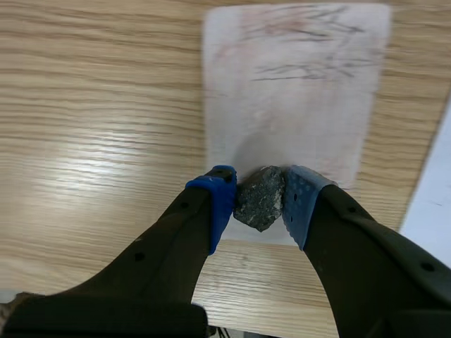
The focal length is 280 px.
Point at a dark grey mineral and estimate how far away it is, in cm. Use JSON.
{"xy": [261, 193], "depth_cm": 12.6}
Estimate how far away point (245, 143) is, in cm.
11.0
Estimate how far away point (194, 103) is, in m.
0.118
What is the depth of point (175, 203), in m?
0.100
